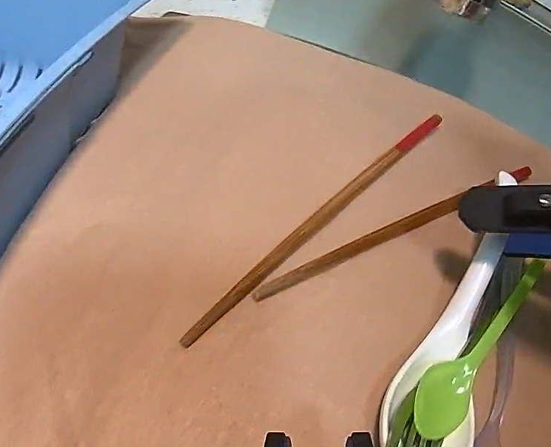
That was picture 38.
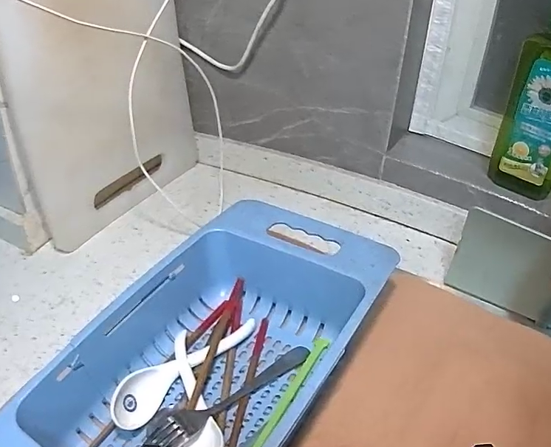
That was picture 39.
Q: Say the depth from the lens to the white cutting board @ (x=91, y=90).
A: 515mm
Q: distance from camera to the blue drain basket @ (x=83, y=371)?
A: 324mm
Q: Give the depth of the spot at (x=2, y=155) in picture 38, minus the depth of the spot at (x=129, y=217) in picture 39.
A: -442mm
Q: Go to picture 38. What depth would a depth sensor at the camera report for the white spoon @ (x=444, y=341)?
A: 174mm
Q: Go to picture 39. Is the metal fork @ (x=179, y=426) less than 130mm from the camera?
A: no
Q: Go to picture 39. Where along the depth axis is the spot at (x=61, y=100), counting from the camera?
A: 481mm
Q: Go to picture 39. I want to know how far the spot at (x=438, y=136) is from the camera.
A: 642mm
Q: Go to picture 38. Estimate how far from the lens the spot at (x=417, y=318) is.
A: 193mm
